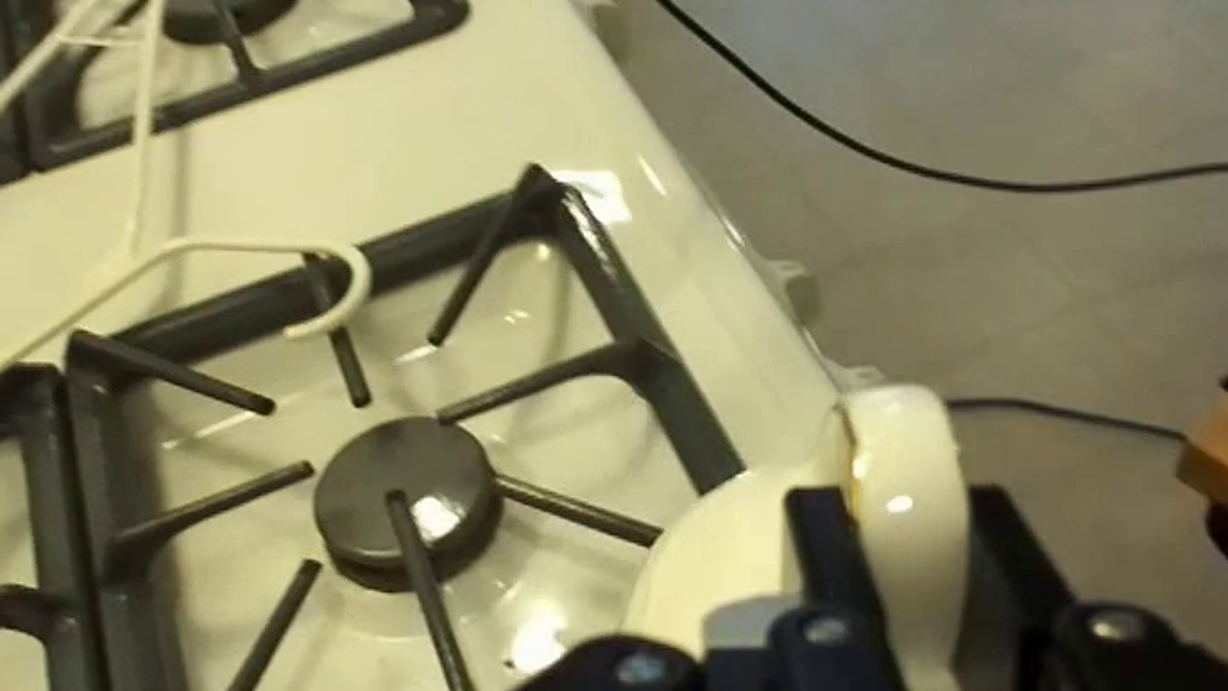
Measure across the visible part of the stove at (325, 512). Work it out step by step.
True size ≈ 23.8 cm
Opposite edges: (108, 642), (654, 318)
Size in pixels = √((654 − 108)² + (642 − 318)²) = 635 px
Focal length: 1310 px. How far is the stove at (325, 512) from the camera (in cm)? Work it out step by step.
Depth = focal length × true size ÷ size in pixels = 1310 × 23.8 ÷ 635 = 49.1 cm
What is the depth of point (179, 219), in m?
0.65
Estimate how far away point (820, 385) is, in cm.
49.9
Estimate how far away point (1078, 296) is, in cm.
184.1
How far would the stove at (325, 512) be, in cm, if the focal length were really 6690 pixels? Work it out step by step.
Depth = focal length × true size ÷ size in pixels = 6690 × 23.8 ÷ 635 = 250.7 cm
